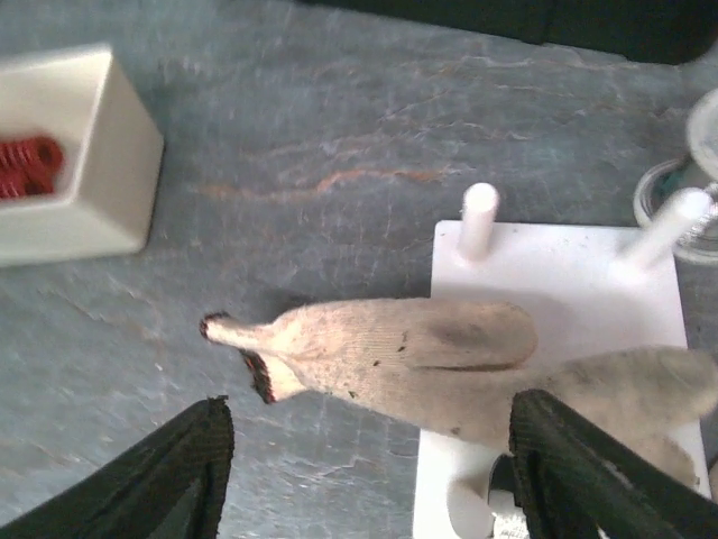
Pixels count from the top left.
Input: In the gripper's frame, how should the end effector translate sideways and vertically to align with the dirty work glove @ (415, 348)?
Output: Right: 2.1 cm, down: 3.1 cm
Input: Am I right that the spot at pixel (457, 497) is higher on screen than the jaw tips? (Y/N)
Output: N
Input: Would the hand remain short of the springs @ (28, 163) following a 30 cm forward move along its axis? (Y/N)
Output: N
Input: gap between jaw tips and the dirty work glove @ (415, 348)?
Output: 7.6 cm
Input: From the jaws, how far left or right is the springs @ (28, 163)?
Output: Left: 22.8 cm
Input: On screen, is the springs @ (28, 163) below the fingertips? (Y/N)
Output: N
